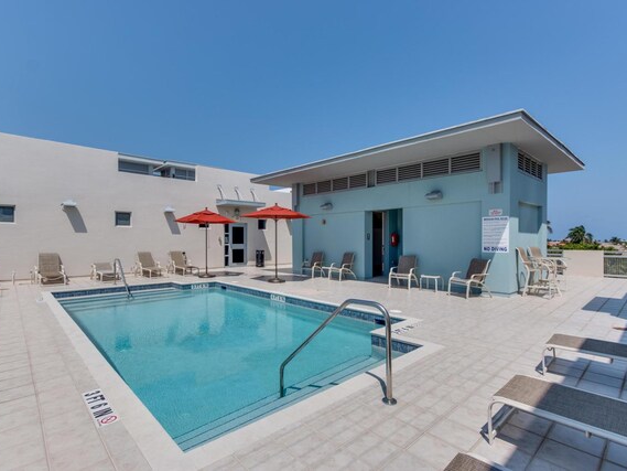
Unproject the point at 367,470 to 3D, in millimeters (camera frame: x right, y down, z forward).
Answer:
(314, 1370, 1885)

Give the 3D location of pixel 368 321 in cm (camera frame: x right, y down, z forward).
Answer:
(104, 163, 613)

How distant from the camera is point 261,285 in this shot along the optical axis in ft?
32.1

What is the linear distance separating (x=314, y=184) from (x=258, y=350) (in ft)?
27.1

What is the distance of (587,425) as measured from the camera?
1926 mm

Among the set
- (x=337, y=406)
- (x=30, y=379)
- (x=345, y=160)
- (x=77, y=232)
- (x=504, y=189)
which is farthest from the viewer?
(x=77, y=232)

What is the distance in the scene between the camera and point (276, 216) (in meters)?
10.1

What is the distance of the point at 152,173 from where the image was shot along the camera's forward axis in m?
14.6

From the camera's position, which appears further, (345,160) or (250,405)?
(345,160)

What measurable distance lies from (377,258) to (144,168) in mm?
11055

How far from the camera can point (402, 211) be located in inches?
400

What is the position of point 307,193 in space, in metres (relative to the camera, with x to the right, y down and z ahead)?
(-0.23, -1.66, 12.64)

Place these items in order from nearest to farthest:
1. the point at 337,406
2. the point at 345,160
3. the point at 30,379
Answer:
the point at 337,406
the point at 30,379
the point at 345,160

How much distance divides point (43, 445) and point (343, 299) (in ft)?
19.1

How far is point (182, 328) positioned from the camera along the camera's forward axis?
20.4ft

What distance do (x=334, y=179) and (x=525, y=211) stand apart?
5.81 meters

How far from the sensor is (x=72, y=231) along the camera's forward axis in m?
11.0

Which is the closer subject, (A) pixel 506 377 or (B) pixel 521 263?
(A) pixel 506 377

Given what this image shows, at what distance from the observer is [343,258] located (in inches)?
437

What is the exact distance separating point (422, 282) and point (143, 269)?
31.8 feet

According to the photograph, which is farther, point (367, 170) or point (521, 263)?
point (367, 170)

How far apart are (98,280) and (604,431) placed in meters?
12.3

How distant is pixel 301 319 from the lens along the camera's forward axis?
6.71 m
